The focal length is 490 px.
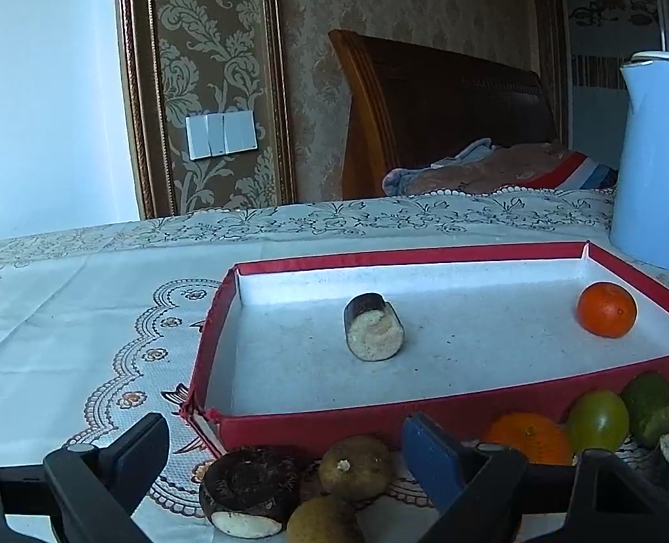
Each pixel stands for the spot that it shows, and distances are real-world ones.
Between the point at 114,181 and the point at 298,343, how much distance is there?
2.269 feet

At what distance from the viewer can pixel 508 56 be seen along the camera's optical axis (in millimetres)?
2218

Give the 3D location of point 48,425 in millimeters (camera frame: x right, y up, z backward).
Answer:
(-160, -86, -233)

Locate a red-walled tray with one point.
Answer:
[463, 432]

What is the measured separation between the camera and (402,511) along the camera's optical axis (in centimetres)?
18.6

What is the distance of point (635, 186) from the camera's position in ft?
1.509

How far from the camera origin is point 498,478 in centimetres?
8.4

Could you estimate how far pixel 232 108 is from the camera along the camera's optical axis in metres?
0.994

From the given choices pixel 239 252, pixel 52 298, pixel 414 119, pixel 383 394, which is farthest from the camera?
pixel 414 119

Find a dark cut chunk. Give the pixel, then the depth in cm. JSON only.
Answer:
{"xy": [374, 316], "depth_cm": 28.7}

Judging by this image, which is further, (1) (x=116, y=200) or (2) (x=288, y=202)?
(2) (x=288, y=202)

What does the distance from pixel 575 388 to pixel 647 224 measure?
34.2 cm

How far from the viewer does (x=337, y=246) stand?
1.667ft

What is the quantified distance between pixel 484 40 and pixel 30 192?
6.430ft

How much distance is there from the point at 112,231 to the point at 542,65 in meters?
2.749

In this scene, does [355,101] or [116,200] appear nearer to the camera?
[116,200]

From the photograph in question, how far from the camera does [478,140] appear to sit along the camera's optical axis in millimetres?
1677

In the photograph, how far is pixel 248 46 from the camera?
996mm

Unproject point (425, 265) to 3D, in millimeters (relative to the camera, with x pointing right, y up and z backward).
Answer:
(72, 5, -388)

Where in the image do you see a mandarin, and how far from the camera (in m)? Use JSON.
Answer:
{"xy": [607, 309], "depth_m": 0.298}
